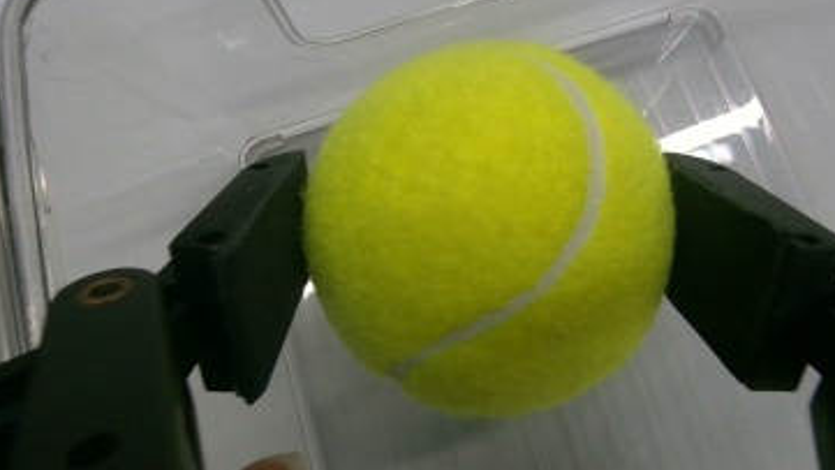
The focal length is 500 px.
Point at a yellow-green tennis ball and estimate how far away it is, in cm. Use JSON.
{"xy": [491, 207], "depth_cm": 7.8}
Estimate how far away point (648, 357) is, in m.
0.130
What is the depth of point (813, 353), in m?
0.077
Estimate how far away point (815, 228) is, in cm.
7.6
